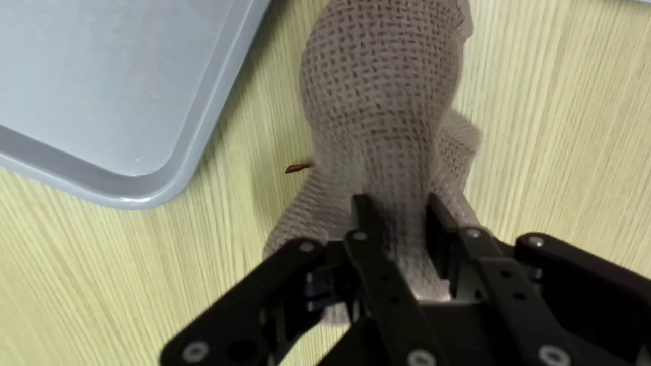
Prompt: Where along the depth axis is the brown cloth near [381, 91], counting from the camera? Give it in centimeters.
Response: approx. 14.3 centimeters

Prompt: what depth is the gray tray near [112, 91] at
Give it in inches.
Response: approx. 9.5 inches

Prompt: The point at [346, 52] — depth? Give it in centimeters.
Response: approx. 14.5 centimeters

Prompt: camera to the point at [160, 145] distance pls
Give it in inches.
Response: approx. 10.2 inches

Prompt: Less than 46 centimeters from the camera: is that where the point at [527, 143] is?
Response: yes

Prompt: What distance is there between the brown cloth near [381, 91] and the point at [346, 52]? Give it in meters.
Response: approx. 0.021 meters

